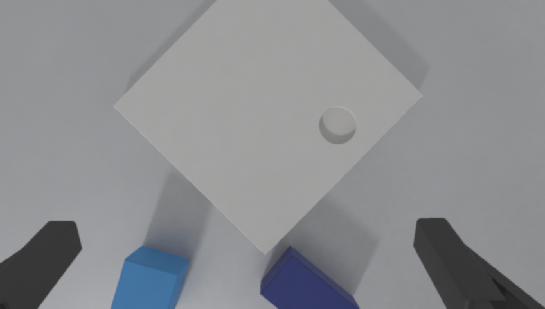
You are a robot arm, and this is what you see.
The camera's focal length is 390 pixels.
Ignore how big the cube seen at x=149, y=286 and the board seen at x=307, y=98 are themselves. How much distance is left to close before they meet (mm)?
About 44 millimetres
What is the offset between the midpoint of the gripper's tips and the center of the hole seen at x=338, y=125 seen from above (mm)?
About 72 millimetres
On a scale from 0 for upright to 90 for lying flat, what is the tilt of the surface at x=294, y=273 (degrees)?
About 90°
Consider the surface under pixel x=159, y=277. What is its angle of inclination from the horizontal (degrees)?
About 0°
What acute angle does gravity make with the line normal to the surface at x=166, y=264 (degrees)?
About 90°
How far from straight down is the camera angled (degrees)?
About 1°
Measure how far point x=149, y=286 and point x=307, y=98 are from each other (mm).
About 167 millimetres
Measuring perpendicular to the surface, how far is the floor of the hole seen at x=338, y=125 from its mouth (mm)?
About 4 millimetres
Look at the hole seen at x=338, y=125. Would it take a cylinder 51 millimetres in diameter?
No
